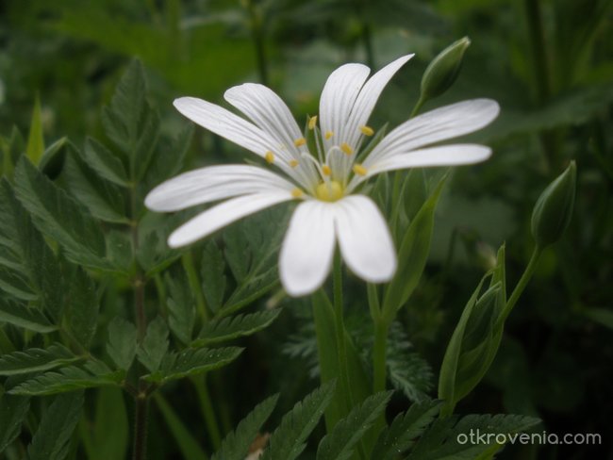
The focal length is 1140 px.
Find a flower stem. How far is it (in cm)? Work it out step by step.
Location: (340, 335)
Edge pixels: (335, 254), (348, 410)
Size in pixels = √((348 - 335)² + (410 - 254)²) = 157 px
True size ≈ 1.1 cm
Depth = focal length · true size / size in pixels = 1140 · 1.1 / 157 = 8.0 cm
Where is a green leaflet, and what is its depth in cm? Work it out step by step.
Location: (60, 217)
Edge pixels: (16, 167), (108, 269)
Size in pixels = √((108 - 16)² + (269 - 167)²) = 137 px
True size ≈ 1.0 cm
Depth = focal length · true size / size in pixels = 1140 · 1.0 / 137 = 8.3 cm
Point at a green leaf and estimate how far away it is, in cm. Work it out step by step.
Location: (412, 255)
Edge pixels: (389, 320), (444, 178)
Size in pixels = √((444 - 389)² + (320 - 178)²) = 152 px
True size ≈ 1.1 cm
Depth = focal length · true size / size in pixels = 1140 · 1.1 / 152 = 8.2 cm
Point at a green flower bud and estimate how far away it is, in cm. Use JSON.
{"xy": [555, 208], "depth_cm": 8.0}
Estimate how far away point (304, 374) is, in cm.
10.9
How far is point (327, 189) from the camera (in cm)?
8.2
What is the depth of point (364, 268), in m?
0.066
